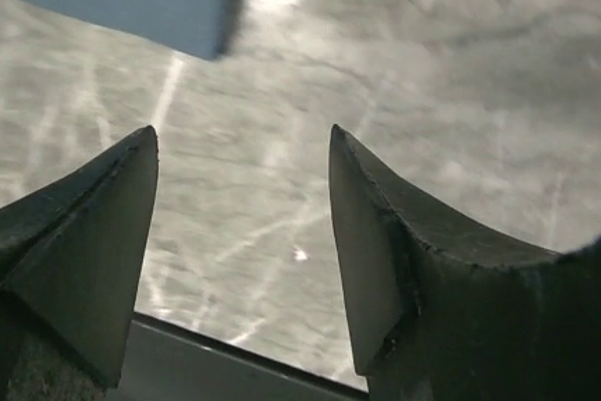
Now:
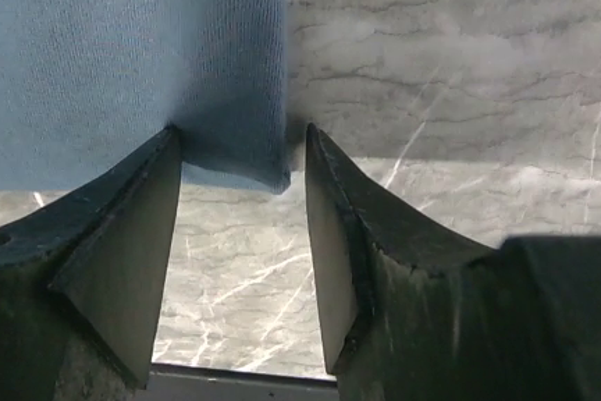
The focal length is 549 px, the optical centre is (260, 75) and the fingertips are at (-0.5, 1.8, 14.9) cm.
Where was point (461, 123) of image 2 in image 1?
[399, 114]
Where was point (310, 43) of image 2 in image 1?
[294, 35]
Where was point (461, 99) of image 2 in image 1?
[397, 93]
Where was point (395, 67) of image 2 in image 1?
[352, 61]
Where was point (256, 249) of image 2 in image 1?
[250, 211]
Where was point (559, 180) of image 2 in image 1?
[477, 177]
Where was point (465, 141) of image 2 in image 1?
[402, 130]
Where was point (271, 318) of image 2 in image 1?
[258, 286]
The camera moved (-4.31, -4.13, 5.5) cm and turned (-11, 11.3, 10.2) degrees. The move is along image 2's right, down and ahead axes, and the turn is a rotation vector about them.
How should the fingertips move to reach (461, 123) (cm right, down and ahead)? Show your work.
In image 1: (399, 114)
Lens distortion: small
Corrected for the turn = (399, 114) rotated by (11, -11.3, -10.2) degrees = (284, -6)
Parallax in x = 284 − 461 = -177 px
Pixels from centre = 284 − 260 = 24 px
Depth = (focal length × move right − pixels from centre × move ahead) / parallax = (549 × (-4.31) − 24 × 5.5) / (-177) = (-2366.19 − 132) / (-177) = -2498.19 / (-177) = 14.1 cm
Right of the camera = (x − centre x) × depth / focal length = (461 − 260) × 14.1 / 549 = 5.2 cm
Down from the camera = (y − centre y) × depth / focal length = (123 − 75) × 14.1 / 549 = 1.2 cm
Offset = (right, down, depth) − fingertips = (5.2, 1.2, 14.1) − (-0.5, 1.8, 14.9) = (5.7, -0.6, -0.8) cm
Would the fingertips close on that exact spot? no
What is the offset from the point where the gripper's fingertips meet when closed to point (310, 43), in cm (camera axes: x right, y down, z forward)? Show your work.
In image 1: (294, 35)
Lens distortion: small
Corrected for the turn = (294, 35) rotated by (11, -11.3, -10.2) degrees = (167, -70)
Parallax in x = 167 − 310 = -143 px
Pixels from centre = 167 − 260 = -93 px
Depth = (focal length × move right − pixels from centre × move ahead) / parallax = (549 × (-4.31) − (-93) × 5.5) / (-143) = (-2366.19 − (-511.5)) / (-143) = -1854.69 / (-143) = 13.0 cm
Right of the camera = (x − centre x) × depth / focal length = (310 − 260) × 13.0 / 549 = 1.2 cm
Down from the camera = (y − centre y) × depth / focal length = (43 − 75) × 13.0 / 549 = -0.8 cm
Offset = (right, down, depth) − fingertips = (1.2, -0.8, 13.0) − (-0.5, 1.8, 14.9) = (1.7, -2.6, -1.9) cm
Would the fingertips close on that exact spot? no
